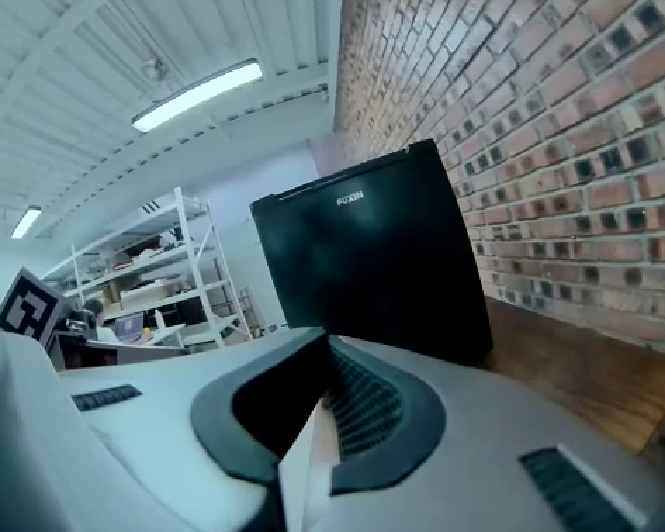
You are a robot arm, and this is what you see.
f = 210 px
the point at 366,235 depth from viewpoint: 39.5 cm
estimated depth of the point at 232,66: 102.2 cm
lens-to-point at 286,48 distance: 130.6 cm
